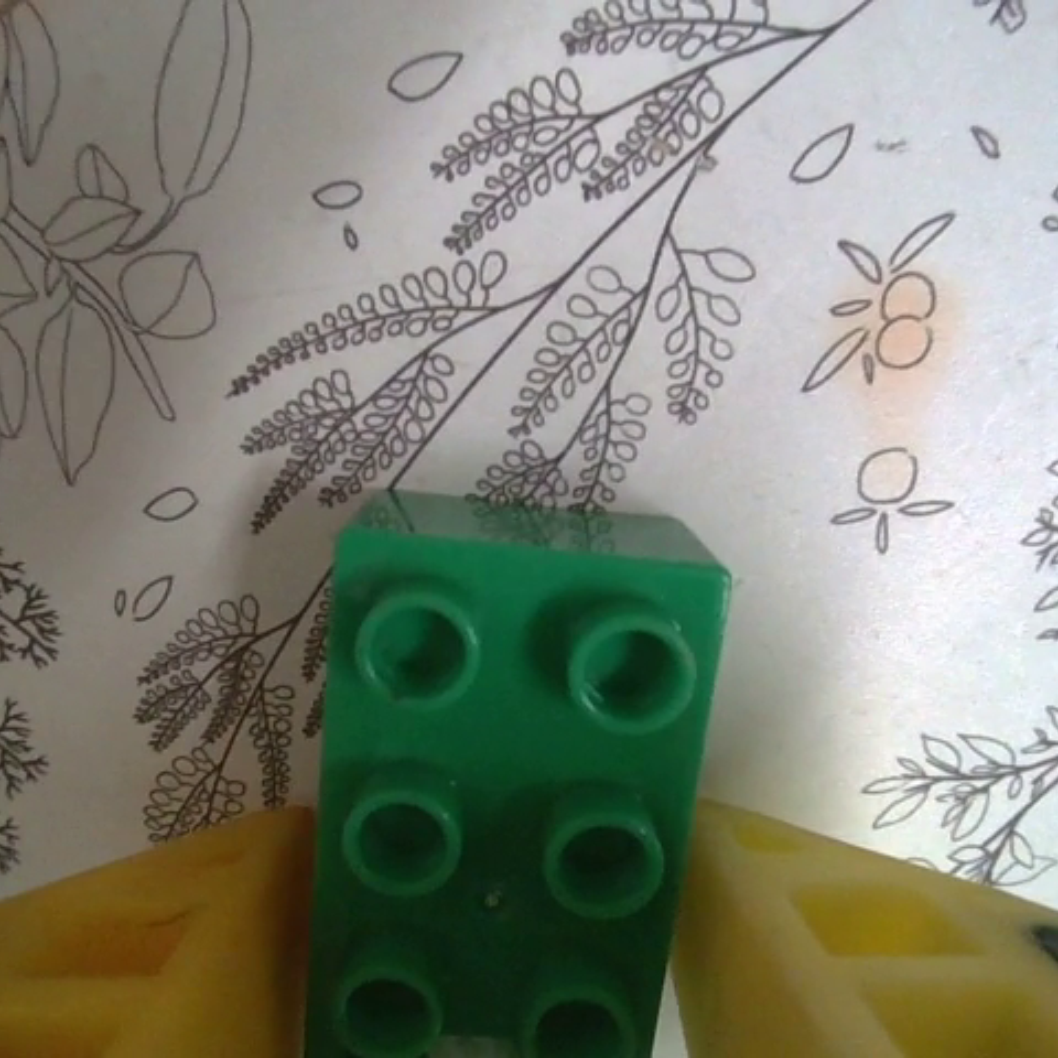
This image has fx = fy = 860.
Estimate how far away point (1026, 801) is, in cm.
9.0
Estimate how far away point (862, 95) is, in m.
0.08
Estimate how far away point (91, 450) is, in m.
0.09
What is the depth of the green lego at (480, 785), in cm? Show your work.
True size: about 3.2 cm
Opposite edges: (320, 772), (695, 804)
Apparent size = sqrt((695 - 320)^2 + (804 - 772)^2) = 376 px
Distance = focal length * true size / apparent size = 860 * 3.2 / 376 = 7.3 cm
